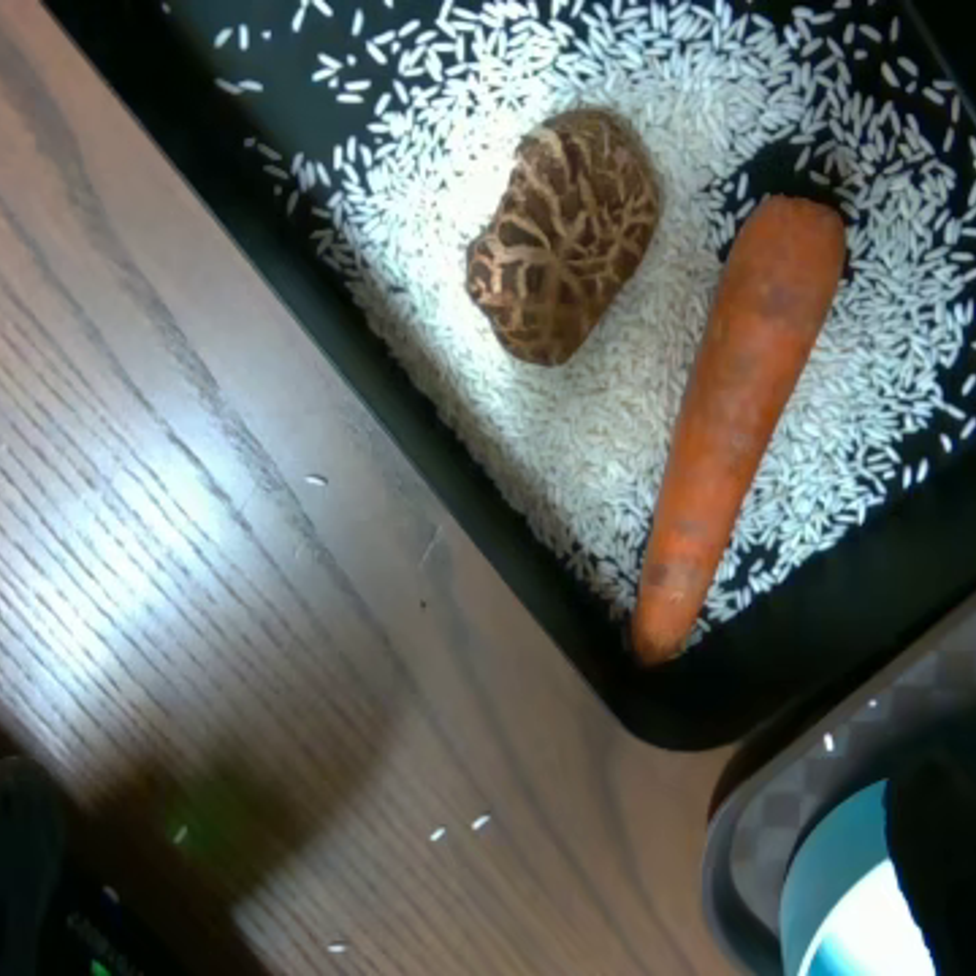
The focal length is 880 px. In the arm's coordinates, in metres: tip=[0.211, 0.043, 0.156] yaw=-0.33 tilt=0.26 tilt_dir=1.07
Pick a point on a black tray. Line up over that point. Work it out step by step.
Black tray: pixel (779, 662)
Going straight down, the gripper lands at: (449, 495)
Gap right in the picture ≈ 0.098 m
Gap up in the picture ≈ -0.051 m
Picture right, in the arm's axes = (cos(yaw), sin(yaw)) = (cos(-0.33), sin(-0.33)) = (0.946, -0.324)
Picture up, in the arm's axes = (-sin(yaw), cos(yaw)) = (0.324, 0.946)
Move = gap right * picture right + gap up * picture up = 0.098 * (0.946, -0.324) + (-0.051) * (0.324, 0.946) = (0.076, -0.080) m
Target = tip + move = (0.211, 0.043) + (0.076, -0.080) = (0.287, -0.037) m
Distance to move = sqrt(0.076^2 + (-0.080)^2) = 0.110 m
Lined up before the move (within 0.02 m)? 0.110 >= 0.02, so no
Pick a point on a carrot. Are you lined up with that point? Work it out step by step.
Carrot: pixel (784, 261)
Going straight down, the gripper lands at: (449, 495)
Gap right in the picture ≈ 0.084 m
Gap up in the picture ≈ 0.065 m
Picture right, in the arm's axes = (cos(yaw), sin(yaw)) = (cos(-0.33), sin(-0.33)) = (0.946, -0.324)
Picture up, in the arm's axes = (-sin(yaw), cos(yaw)) = (0.324, 0.946)
Move = gap right * picture right + gap up * picture up = 0.084 * (0.946, -0.324) + 0.065 * (0.324, 0.946) = (0.101, 0.034) m
Target = tip + move = (0.211, 0.043) + (0.101, 0.034) = (0.312, 0.077) m
Distance to move = sqrt(0.101^2 + 0.034^2) = 0.107 m
Lined up (within 0.02 m)? 0.107 >= 0.02, so no
